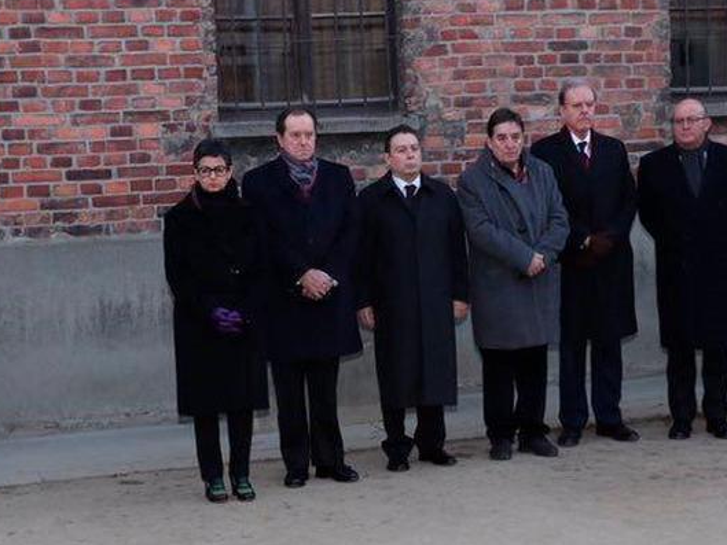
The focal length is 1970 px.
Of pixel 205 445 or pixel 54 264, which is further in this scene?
pixel 54 264

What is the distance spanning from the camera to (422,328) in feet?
32.9

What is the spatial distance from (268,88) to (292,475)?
331cm

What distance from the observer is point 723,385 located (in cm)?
1062

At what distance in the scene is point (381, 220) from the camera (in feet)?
32.9

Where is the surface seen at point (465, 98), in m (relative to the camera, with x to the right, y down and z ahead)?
(0.62, -1.06, 12.04)

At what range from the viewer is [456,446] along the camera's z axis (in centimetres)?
1050

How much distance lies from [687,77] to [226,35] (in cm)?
307

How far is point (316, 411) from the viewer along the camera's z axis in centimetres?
959

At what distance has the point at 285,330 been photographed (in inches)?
379

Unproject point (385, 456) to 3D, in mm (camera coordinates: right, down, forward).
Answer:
(115, 964, 10286)

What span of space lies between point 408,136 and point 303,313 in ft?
3.67

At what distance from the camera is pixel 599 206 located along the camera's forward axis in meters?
10.6

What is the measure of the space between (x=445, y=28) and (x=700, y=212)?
2145mm

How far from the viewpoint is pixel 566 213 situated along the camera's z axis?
10400 mm

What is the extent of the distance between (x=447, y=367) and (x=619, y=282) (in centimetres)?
122

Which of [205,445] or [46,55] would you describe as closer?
[205,445]

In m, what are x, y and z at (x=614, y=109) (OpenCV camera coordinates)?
(1.57, -1.02, 12.37)

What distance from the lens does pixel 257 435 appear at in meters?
11.0

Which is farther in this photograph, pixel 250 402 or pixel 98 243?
pixel 98 243

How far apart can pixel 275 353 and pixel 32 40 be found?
8.83ft
